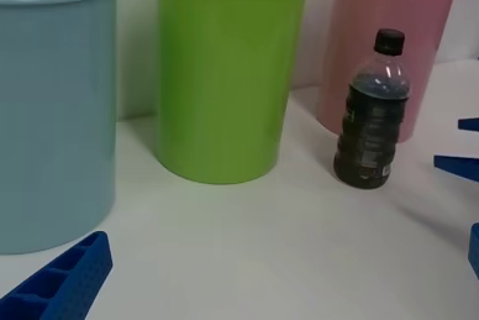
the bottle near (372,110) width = 0.061m
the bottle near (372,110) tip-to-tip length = 0.177m
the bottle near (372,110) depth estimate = 0.494m
